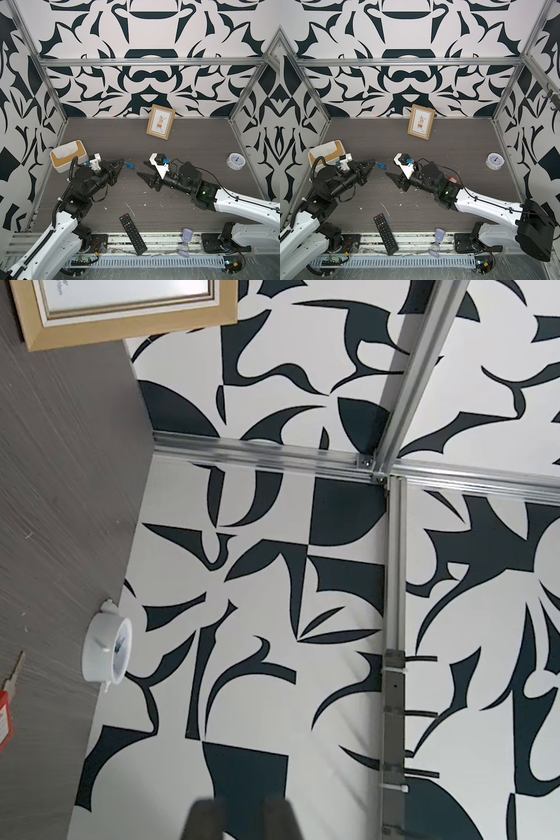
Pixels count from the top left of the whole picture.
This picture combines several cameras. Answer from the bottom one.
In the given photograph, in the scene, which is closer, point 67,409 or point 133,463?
point 67,409

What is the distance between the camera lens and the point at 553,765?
2.706 ft

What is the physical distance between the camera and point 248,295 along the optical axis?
661 millimetres

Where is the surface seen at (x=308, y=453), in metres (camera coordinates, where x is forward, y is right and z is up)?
(0.957, 0.049, 0.186)

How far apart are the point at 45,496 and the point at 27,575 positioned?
0.249 feet

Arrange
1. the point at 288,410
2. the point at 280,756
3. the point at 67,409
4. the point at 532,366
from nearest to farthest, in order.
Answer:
the point at 67,409 < the point at 532,366 < the point at 280,756 < the point at 288,410

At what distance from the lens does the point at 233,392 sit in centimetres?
83.3

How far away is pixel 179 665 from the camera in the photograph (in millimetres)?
844

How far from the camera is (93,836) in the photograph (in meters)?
0.76

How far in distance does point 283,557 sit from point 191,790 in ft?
1.24

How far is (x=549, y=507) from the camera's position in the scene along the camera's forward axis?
0.97m

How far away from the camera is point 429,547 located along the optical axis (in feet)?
3.06

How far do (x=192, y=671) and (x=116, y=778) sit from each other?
0.19m

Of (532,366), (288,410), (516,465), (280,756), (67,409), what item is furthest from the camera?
(516,465)

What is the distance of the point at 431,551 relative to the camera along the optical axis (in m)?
0.93

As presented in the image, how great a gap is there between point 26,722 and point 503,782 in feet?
2.20

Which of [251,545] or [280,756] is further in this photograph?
[251,545]

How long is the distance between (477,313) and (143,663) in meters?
0.67

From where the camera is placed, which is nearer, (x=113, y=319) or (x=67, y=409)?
(x=113, y=319)

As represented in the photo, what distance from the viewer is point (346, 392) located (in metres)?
0.82

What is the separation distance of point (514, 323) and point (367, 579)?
0.42m

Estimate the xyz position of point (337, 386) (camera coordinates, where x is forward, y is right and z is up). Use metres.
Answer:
(0.806, 0.085, 0.254)

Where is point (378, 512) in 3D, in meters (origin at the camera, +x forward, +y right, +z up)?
(0.951, 0.172, 0.083)
